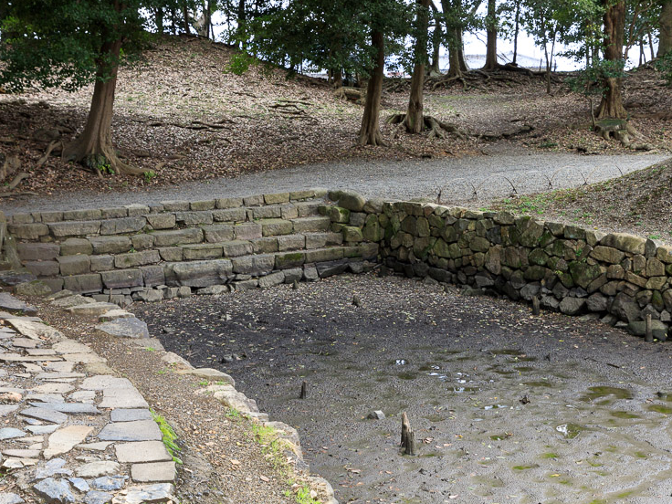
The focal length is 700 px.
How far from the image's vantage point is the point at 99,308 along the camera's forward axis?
700cm

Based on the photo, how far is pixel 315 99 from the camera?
2055 cm

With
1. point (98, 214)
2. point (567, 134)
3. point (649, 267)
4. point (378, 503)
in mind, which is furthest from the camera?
point (567, 134)

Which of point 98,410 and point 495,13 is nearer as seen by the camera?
point 98,410

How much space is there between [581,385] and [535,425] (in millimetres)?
1022

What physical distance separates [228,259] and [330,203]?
2.09 m

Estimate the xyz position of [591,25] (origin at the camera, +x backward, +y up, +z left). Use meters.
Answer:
(-15.74, 5.17, -5.82)

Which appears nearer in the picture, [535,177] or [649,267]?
[649,267]

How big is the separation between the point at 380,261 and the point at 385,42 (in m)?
5.24

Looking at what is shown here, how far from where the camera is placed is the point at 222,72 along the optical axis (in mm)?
21110

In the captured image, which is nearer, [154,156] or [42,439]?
[42,439]

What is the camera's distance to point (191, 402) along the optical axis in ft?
15.2

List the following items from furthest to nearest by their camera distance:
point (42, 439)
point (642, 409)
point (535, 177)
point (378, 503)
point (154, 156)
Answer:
point (154, 156), point (535, 177), point (642, 409), point (378, 503), point (42, 439)

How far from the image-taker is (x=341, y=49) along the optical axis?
1270cm

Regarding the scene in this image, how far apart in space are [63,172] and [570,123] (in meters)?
12.0

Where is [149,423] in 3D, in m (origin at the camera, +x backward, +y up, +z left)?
(-3.81, -0.93, 1.01)

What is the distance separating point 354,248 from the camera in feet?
35.8

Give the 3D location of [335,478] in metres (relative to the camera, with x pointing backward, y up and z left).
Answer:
(-4.84, -1.59, 0.00)

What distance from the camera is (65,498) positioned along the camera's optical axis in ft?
9.74

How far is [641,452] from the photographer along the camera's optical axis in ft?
16.3

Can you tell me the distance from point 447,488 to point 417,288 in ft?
17.3

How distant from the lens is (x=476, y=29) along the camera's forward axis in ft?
46.6

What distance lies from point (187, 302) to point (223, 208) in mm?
1710
